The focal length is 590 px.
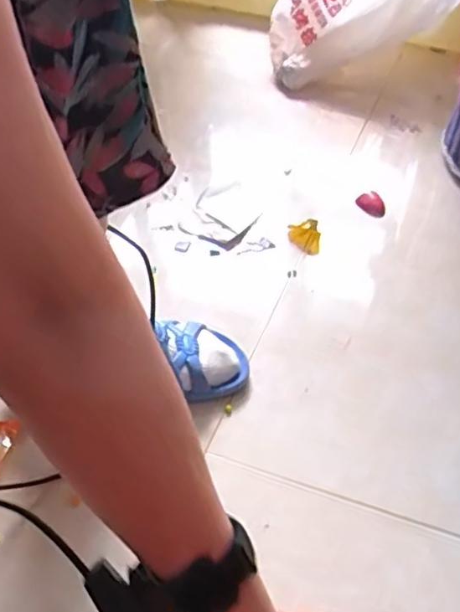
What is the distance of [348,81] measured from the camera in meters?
1.083

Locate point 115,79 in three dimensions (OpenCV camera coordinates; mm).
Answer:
(-78, -150, 429)

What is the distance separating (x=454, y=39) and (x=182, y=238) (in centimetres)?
62.9

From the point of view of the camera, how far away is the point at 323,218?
81.6 centimetres

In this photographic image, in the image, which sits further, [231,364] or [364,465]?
[231,364]

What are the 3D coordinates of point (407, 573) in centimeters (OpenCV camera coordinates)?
(15.6, 23.5, 48.5)

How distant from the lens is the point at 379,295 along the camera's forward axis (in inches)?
28.06

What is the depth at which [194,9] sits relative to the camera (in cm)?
132.3

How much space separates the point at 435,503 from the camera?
0.532m

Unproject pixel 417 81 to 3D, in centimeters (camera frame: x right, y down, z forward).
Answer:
(32.0, -37.0, 108.0)

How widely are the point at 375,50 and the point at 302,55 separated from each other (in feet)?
0.430

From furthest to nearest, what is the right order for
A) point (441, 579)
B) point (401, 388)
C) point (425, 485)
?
point (401, 388) → point (425, 485) → point (441, 579)

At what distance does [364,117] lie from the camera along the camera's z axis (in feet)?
3.440

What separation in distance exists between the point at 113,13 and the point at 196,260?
403 mm

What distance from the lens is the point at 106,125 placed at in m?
0.446

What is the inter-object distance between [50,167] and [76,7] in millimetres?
202

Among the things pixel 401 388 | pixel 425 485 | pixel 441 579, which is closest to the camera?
pixel 441 579

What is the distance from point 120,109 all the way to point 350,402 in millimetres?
361

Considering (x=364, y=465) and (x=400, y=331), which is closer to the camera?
(x=364, y=465)

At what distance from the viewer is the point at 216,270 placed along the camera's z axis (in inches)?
30.62

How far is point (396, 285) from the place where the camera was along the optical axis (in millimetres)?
720

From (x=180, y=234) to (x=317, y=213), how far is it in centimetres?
18.7
